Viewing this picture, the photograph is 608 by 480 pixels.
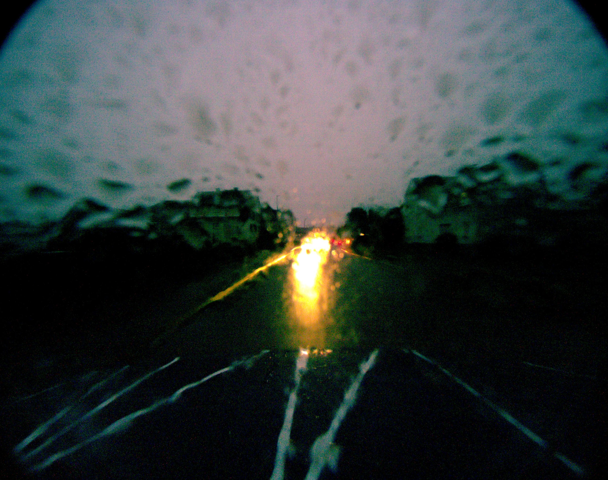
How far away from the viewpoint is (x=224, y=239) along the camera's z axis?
1298 inches

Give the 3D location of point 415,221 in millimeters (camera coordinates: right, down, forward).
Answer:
(14148, -2719, 27478)

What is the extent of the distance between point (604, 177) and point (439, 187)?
2054cm

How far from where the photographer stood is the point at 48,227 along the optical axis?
33.0m

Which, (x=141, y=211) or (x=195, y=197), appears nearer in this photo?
(x=195, y=197)

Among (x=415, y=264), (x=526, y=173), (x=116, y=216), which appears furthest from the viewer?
(x=116, y=216)

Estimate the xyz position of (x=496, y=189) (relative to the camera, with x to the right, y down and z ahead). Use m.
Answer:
(15.54, -4.26, 17.36)

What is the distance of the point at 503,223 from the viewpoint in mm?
17387

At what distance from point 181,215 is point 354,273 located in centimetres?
3421

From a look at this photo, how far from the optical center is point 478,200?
17.4m

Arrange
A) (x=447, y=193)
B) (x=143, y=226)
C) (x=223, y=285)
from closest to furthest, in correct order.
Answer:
(x=223, y=285) → (x=447, y=193) → (x=143, y=226)

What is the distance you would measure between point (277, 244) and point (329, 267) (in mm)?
20508

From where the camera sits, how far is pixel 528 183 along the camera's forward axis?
57.1 ft

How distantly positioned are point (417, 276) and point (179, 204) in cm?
3941

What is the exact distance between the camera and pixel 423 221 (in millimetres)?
25505

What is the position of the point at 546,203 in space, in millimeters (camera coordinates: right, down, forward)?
(19005, -3091, 16830)

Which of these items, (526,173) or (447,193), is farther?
(447,193)

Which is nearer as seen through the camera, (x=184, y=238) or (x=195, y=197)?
(x=184, y=238)

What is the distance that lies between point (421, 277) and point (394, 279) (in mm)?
1374

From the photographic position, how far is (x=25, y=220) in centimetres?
5650

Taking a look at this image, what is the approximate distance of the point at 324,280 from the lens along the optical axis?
878 centimetres

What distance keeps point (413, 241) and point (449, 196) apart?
26.4ft

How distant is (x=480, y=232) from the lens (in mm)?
17455
